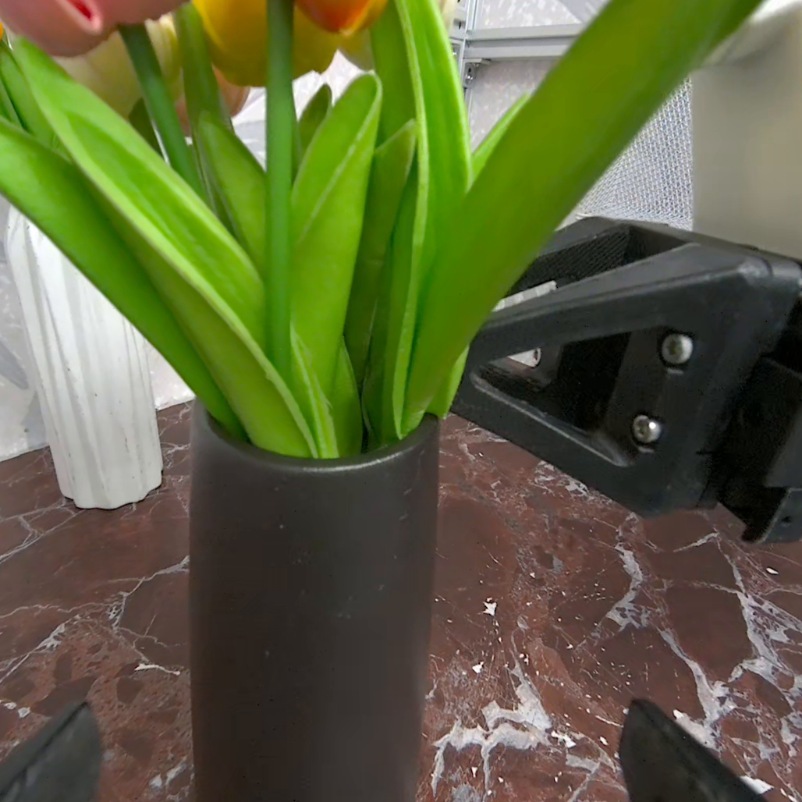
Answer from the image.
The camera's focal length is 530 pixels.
Across and up/down, how far is the green stem located at column 136, row 35 from where the TCP is pointing?
1.5 inches to the left and 4.1 inches up.
How far in the gripper's pointing direction does the white ribbed vase located at column 89, row 350 lie beyond the fingertips?
Approximately 11.7 inches.
How much further along its pointing direction must the tool tip go to reach the level of the green stem located at column 136, row 35?
Approximately 1.9 inches.
Estimate the left/right move needed to align the gripper with the white ribbed vase located at column 89, row 350.
7.4 inches to the left.
Is the pointing axis of your fingers within 1 inch of the black vase located at column 312, row 536?
Yes.
